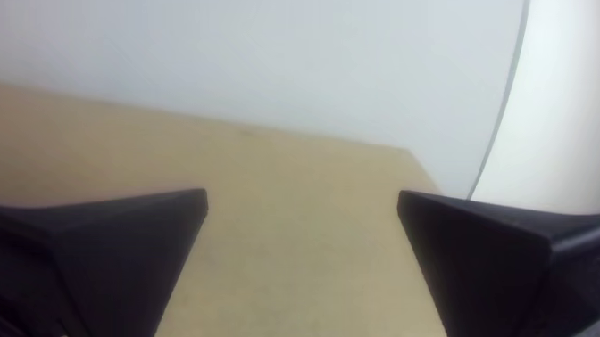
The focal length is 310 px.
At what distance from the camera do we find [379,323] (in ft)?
0.744

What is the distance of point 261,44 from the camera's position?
0.595 metres

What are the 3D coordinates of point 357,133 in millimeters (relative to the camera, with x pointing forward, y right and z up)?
(692, 132, 79)

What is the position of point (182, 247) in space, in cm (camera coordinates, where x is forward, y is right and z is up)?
(9.2, -3.7, -2.6)

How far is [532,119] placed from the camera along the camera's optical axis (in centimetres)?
67.1

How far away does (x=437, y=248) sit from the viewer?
0.081 metres

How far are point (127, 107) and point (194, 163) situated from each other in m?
0.259

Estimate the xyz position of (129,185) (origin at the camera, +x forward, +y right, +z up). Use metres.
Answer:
(0.329, -0.203, -0.028)

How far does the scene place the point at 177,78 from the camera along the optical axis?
63.0 centimetres

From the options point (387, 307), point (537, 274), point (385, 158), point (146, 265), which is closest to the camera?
point (537, 274)

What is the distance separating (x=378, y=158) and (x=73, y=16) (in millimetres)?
788

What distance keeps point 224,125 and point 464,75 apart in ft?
1.793

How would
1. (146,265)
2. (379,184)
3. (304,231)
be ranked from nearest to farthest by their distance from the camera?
(146,265) → (304,231) → (379,184)

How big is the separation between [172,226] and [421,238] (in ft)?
0.249

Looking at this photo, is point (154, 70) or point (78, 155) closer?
point (78, 155)

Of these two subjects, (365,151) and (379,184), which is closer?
(379,184)

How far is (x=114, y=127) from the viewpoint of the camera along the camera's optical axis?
0.447 metres

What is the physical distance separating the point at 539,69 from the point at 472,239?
33.28 inches

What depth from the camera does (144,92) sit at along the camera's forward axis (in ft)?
2.113

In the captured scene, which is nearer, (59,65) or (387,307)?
(387,307)

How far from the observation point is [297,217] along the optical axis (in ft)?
1.128

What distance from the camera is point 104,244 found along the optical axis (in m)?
0.054
